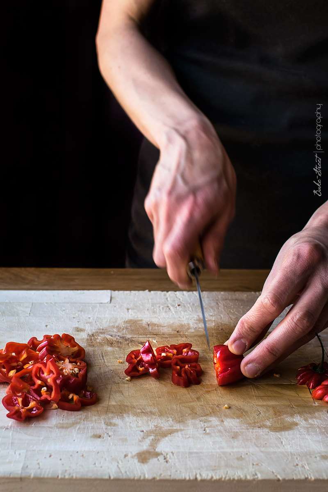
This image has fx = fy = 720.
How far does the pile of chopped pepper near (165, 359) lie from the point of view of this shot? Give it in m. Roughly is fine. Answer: It's about 0.72 m away.
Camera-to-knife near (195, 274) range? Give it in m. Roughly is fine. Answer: It's roughly 0.68 m from the lens.
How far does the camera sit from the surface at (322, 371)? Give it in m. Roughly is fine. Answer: About 0.71 m from the camera.
